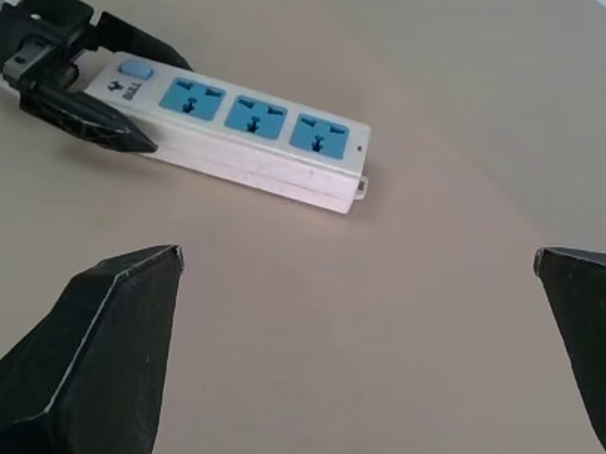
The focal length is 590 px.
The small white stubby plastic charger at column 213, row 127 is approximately six centimetres in width.
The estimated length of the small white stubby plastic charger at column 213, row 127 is seventeen centimetres.
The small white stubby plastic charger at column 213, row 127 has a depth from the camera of thirty-five centimetres.
